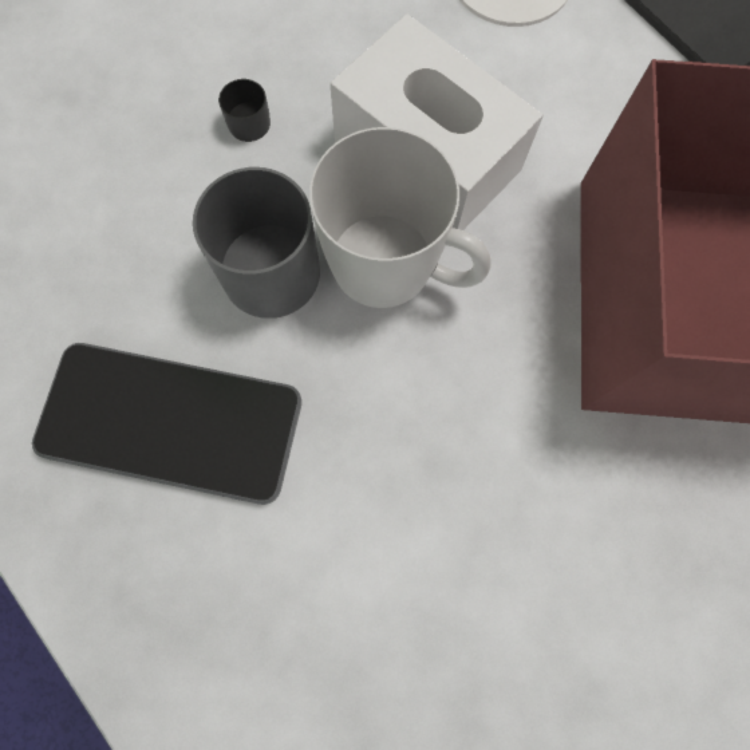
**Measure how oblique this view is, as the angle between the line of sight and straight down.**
About 15 deg.

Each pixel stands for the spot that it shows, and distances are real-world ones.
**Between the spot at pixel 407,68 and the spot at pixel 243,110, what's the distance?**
About 4.9 inches.

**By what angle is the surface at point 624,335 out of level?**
About 90 deg.

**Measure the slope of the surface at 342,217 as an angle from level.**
About 83 deg.

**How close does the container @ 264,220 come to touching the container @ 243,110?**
About 2.6 inches.

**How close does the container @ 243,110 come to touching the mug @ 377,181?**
About 3.4 inches.

